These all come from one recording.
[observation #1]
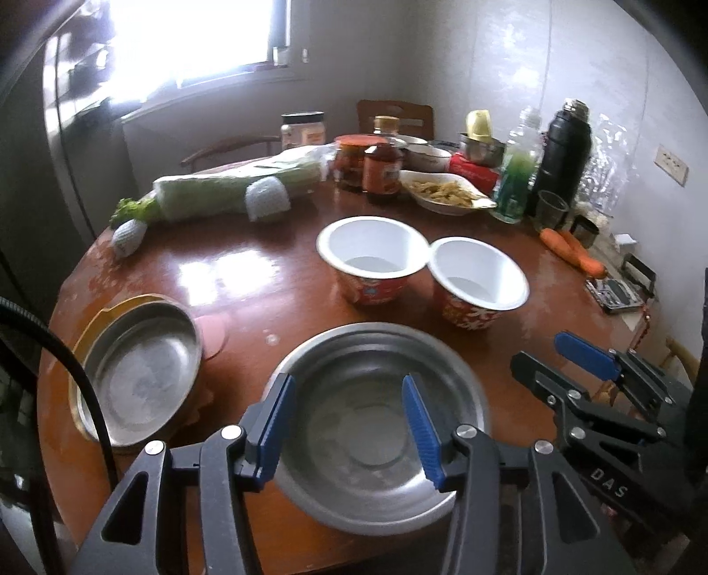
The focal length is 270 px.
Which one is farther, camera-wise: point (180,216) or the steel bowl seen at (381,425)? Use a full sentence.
Given point (180,216) and the steel bowl seen at (381,425), the farther one from the lens is point (180,216).
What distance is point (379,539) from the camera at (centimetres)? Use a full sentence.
The depth of point (379,539) is 13.4 cm.
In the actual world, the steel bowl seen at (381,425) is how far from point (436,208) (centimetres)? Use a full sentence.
The straight-line distance between the steel bowl seen at (381,425) and point (436,208) is 36.4 cm.
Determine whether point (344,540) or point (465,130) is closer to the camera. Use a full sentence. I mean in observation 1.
Measured from the camera, the closer of point (344,540) and point (465,130) is point (344,540).
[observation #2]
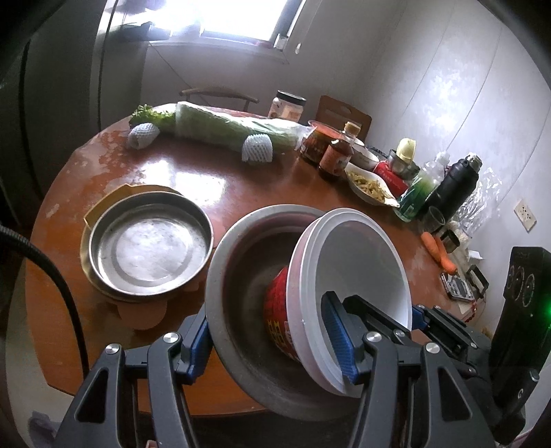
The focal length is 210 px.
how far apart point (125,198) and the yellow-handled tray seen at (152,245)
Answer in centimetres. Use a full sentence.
The straight-line distance between point (125,198) and the yellow-handled tray seen at (152,245) is 7.0 cm.
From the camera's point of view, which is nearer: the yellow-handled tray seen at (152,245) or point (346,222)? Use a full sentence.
Of point (346,222) and the yellow-handled tray seen at (152,245), the one nearer the lens is point (346,222).
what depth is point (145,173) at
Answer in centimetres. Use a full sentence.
From the viewpoint of this photo, point (145,173) is 30.6 cm away.
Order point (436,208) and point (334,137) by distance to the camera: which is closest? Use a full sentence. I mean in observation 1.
Comparing point (436,208) with point (334,137), the nearer to the camera is point (436,208).
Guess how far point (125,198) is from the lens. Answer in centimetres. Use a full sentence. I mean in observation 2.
From where the picture was taken, point (125,198) is about 20.2 cm away.
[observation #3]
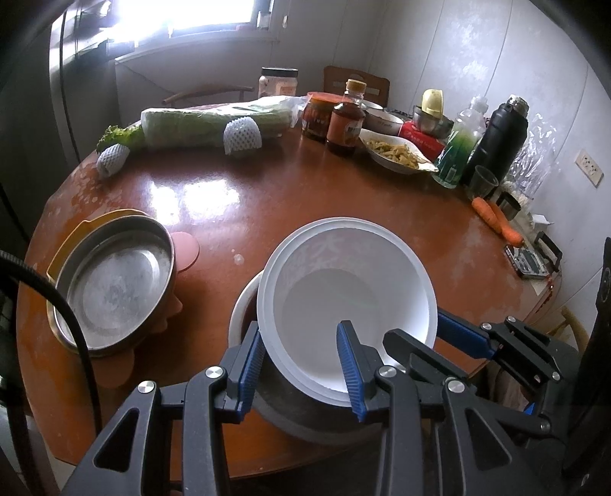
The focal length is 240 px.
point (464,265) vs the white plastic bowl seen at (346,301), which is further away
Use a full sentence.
Depth comparison of point (464,265) and the white plastic bowl seen at (346,301): the farther is point (464,265).
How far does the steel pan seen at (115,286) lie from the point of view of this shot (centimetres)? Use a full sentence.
The distance between the lens and the steel pan seen at (115,286) is 16.0 cm.
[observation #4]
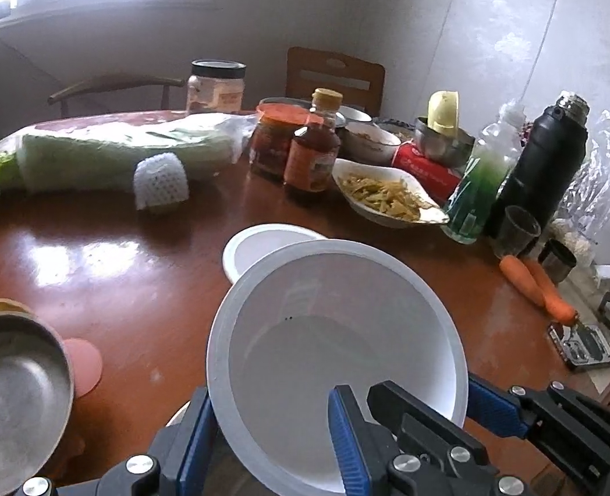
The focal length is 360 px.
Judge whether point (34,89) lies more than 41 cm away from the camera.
Yes.
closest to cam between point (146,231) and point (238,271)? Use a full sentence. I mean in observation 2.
Of the two, point (146,231) and point (238,271), the one nearest the camera is point (238,271).
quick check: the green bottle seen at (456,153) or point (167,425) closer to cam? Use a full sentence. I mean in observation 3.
In the depth comparison of the green bottle seen at (456,153) and point (167,425), the closer one is point (167,425).
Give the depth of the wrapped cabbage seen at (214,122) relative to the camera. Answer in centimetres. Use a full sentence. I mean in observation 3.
The estimated depth of the wrapped cabbage seen at (214,122) from the camera is 31.7 cm.
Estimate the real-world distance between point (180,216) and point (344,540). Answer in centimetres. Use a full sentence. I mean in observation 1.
The distance of point (180,216) from point (344,540) is about 47.9 cm.
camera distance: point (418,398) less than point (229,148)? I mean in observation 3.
Yes.
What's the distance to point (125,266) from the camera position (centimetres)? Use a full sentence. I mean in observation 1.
The camera is separated from point (125,266) by 31.5 cm.
